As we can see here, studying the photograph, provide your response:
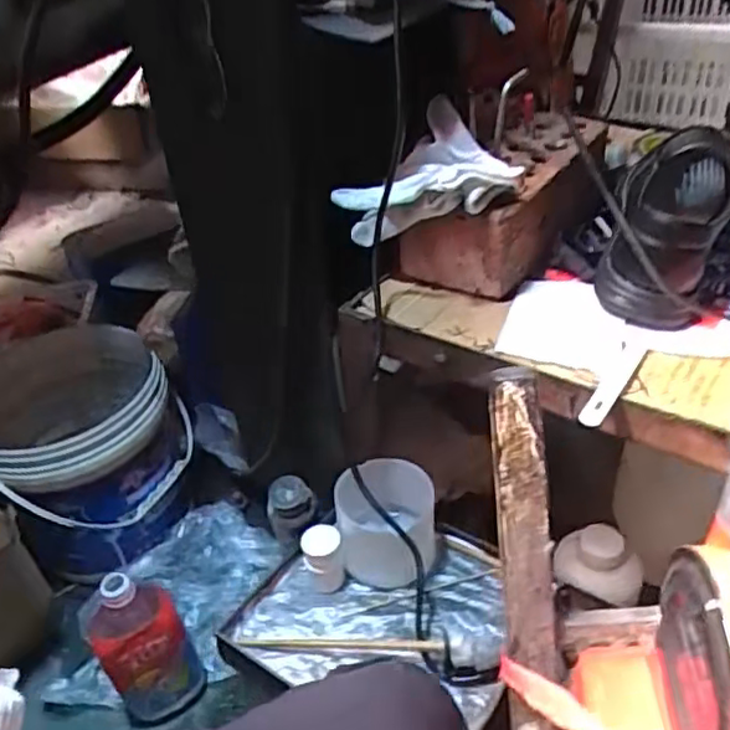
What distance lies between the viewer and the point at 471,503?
3.224 feet

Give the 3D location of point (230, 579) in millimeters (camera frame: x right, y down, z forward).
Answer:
(-184, 293, 997)

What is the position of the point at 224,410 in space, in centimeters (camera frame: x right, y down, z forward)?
(-20.8, 6.7, 107.7)

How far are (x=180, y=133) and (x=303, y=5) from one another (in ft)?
1.205

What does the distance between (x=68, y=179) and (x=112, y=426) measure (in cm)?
144.0

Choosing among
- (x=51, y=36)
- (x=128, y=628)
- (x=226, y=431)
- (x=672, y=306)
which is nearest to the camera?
(x=672, y=306)

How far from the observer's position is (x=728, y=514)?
386mm

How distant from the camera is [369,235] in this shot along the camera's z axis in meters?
0.657

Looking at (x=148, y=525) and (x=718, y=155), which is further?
(x=148, y=525)

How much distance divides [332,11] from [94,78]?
2.002 m

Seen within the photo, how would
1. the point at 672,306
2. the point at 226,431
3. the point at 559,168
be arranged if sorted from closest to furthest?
the point at 672,306, the point at 559,168, the point at 226,431

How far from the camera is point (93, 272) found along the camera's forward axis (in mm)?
1506

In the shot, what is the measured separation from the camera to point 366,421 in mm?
1036

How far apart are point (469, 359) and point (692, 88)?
1338mm

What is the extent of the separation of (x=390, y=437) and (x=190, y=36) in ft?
1.906

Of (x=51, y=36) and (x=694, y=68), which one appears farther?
(x=694, y=68)

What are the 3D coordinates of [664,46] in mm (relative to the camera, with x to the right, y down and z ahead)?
(621, -659, 1512)

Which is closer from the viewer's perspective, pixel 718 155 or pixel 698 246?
pixel 698 246

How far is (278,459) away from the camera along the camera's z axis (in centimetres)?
106.7

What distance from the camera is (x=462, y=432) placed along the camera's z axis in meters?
1.043

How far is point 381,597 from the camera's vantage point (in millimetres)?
664

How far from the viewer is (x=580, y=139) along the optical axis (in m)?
0.685

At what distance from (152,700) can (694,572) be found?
2.232 ft
